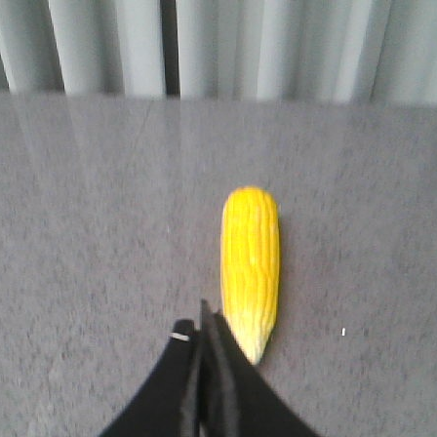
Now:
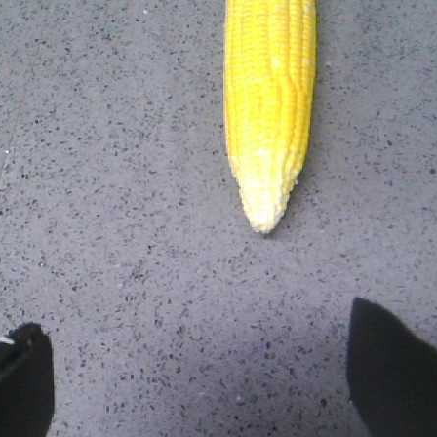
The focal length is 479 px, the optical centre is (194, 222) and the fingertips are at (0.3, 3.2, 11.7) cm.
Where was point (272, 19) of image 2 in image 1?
[250, 235]
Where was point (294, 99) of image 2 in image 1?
[265, 283]
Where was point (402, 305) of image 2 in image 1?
[350, 423]
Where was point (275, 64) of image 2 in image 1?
[252, 262]
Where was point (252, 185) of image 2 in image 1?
[239, 335]
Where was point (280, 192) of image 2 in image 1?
[259, 341]
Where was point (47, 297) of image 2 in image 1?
[94, 414]
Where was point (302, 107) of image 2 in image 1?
[271, 288]
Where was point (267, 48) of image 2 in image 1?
[248, 251]
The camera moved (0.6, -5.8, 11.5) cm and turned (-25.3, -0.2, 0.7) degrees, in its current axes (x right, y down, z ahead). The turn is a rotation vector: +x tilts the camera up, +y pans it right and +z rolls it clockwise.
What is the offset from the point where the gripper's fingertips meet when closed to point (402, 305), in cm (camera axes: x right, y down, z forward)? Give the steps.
In image 1: (350, 423)
Lens distortion: small
With the camera's turn undone = (350, 423) rotated by (25.3, 0.2, -0.7) degrees = (341, 199)
Parallax in y = 199 − 305 = -106 px
Pixels from centre = 199 − 222 = -23 px
Depth = (focal length × move down − pixels from centre × move ahead) / parallax = (479 × (-5.8) − (-23) × 11.5) / (-106) = (-2778.2 − (-264.5)) / (-106) = -2513.7 / (-106) = 23.7 cm
Right of the camera = (x − centre x) × depth / focal length = (402 − 194) × 23.7 / 479 = 10.3 cm
Down from the camera = (y − centre y) × depth / focal length = (305 − 222) × 23.7 / 479 = 4.1 cm
Offset = (right, down, depth) − fingertips = (10.3, 4.1, 23.7) − (0.3, 3.2, 11.7) = (10.0, 0.9, 12.0) cm
Would the fingertips close on that exact spot? no
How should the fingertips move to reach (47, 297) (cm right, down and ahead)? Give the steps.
In image 1: (94, 414)
Lens distortion: small
With the camera's turn undone = (94, 414) rotated by (25.3, 0.2, -0.7) degrees = (104, 194)
Parallax in y = 194 − 297 = -103 px
Pixels from centre = 194 − 222 = -28 px
Depth = (focal length × move down − pixels from centre × move ahead) / parallax = (479 × (-5.8) − (-28) × 11.5) / (-103) = (-2778.2 − (-322)) / (-103) = -2456.2 / (-103) = 23.8 cm
Right of the camera = (x − centre x) × depth / focal length = (47 − 194) × 23.8 / 479 = -7.3 cm
Down from the camera = (y − centre y) × depth / focal length = (297 − 222) × 23.8 / 479 = 3.7 cm
Offset = (right, down, depth) − fingertips = (-7.3, 3.7, 23.8) − (0.3, 3.2, 11.7) = (-7.6, 0.5, 12.1) cm
Would the fingertips close on that exact spot? no
